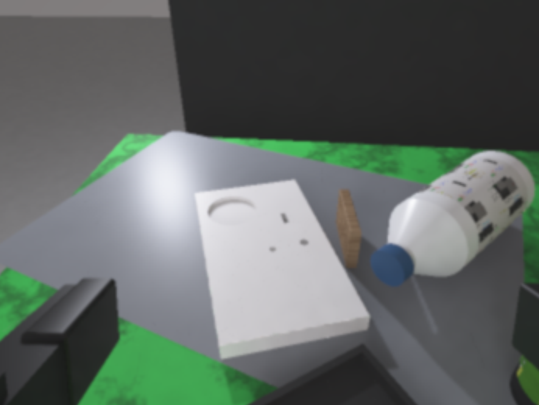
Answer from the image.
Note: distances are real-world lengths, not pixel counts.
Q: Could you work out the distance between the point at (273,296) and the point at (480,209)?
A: about 177 millimeters
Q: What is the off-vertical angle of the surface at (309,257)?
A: about 90°
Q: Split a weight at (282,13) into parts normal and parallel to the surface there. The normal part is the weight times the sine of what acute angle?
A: about 0°
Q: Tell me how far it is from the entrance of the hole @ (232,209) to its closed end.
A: about 4 millimeters
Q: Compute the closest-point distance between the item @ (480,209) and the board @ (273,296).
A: about 19 millimeters
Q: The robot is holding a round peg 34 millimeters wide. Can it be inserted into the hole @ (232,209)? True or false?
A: true
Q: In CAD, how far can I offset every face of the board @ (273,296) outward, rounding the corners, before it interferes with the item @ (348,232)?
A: about 9 millimeters
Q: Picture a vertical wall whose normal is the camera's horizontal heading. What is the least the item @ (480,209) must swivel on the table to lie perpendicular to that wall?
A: about 49°
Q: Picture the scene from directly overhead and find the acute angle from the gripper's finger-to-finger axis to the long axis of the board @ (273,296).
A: about 77°
